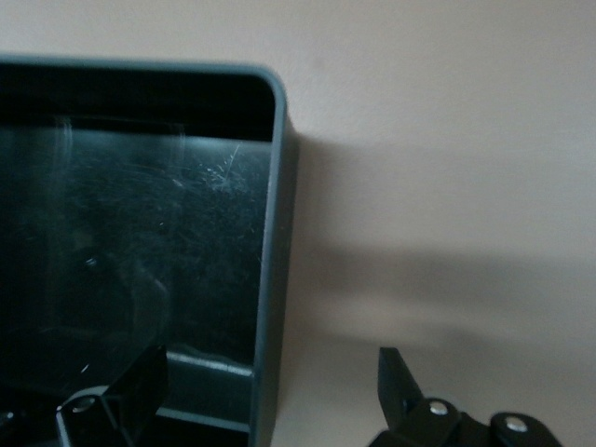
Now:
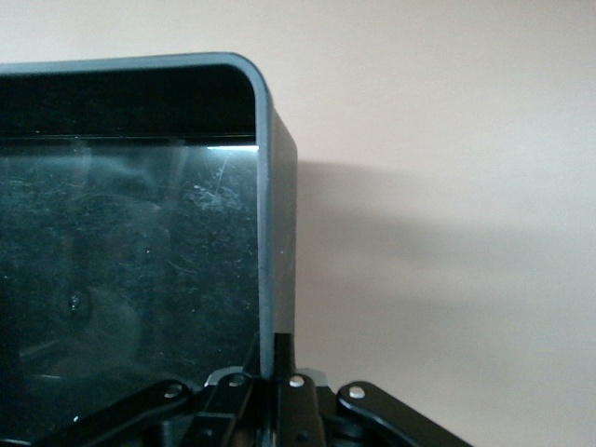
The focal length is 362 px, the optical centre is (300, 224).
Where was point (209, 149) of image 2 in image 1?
moved
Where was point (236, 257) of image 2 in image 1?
moved
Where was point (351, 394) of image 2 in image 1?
on the gripper
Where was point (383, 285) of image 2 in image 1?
out of view
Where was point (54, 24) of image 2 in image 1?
out of view
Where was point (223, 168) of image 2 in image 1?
moved
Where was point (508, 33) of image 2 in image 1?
out of view
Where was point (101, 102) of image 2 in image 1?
moved
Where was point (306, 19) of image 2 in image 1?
out of view
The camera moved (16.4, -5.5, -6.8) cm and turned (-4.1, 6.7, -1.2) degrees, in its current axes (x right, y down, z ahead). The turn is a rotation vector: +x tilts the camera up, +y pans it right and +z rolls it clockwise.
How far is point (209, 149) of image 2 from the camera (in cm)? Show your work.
Same point in image 1: it moved, so can't triangulate
Depth: about 21.5 cm
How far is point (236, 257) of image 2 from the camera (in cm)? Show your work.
Same point in image 1: it moved, so can't triangulate
Depth: about 22.1 cm
